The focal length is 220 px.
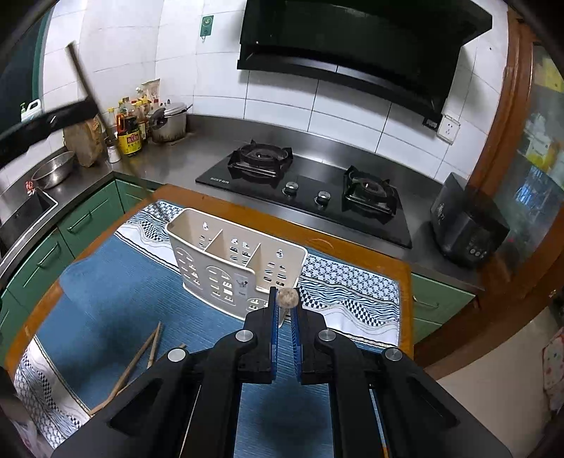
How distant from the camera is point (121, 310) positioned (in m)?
0.300

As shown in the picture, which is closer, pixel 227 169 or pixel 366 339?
pixel 366 339

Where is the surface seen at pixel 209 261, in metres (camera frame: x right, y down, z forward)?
(-0.090, 0.027, 0.263)

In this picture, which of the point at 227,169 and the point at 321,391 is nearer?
the point at 321,391

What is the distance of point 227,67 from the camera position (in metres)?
0.787

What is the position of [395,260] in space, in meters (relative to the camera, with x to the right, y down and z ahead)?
(0.305, 0.055, 0.522)

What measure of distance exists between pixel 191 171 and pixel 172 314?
22.86 inches

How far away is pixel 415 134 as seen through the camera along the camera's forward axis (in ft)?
2.451

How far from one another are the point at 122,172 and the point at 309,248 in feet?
2.669

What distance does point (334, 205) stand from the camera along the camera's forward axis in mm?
693

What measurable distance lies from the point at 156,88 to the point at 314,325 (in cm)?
145.2

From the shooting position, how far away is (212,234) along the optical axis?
0.324 metres

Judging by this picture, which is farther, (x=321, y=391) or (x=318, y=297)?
(x=318, y=297)

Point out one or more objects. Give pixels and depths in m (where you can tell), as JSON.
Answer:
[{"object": "blue towel", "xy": [116, 292], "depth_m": 0.322}, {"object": "three-compartment holder", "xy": [226, 268], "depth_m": 0.258}, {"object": "gas hob", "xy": [307, 187], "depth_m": 0.755}, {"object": "chopstick", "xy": [287, 298]}, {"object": "sink", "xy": [21, 211]}, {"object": "black appliance", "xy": [469, 222]}]

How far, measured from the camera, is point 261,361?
0.066m

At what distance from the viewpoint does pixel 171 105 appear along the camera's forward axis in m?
0.845

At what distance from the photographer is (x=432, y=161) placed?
790 millimetres

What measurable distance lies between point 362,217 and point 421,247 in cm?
23.3
